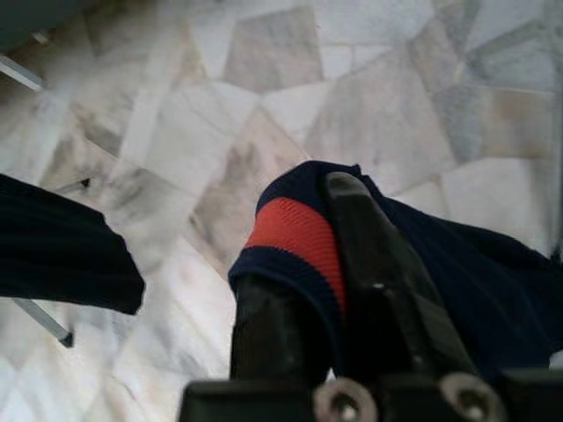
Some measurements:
- What's the distance from my viewpoint to point <532, 213>? Give it in centimetres.
= 61.6
- Range to point <154, 329>? Give it in centimetres.
= 86.1
- I want the one farther from the camera, point <92, 404> or point <340, 406>.
= point <92, 404>
- From this vantage point, how far off is point <415, 410>? Give it in centimetres.
= 5.6
- Quick one: depth of point <144, 134>? Give it in centimetres.
= 105.8
- What is the direct line distance between point <415, 410> and point <532, 213>? Give it in centimetres.
= 69.5
- what is distance of point <177, 111> to the camera
Give it in centimetres.
= 103.3
